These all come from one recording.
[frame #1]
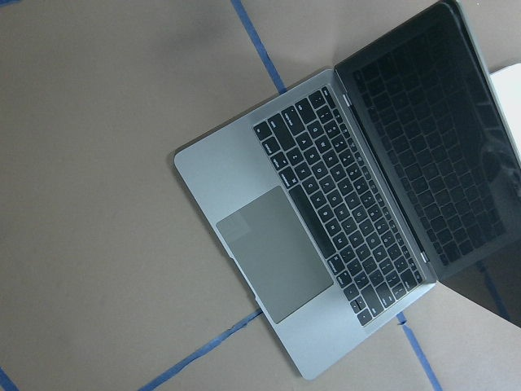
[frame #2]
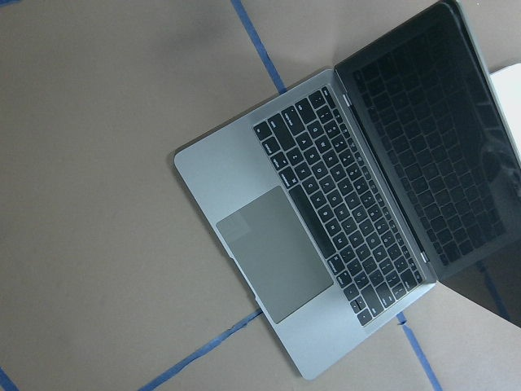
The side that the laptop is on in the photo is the right.
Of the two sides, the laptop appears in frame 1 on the right.
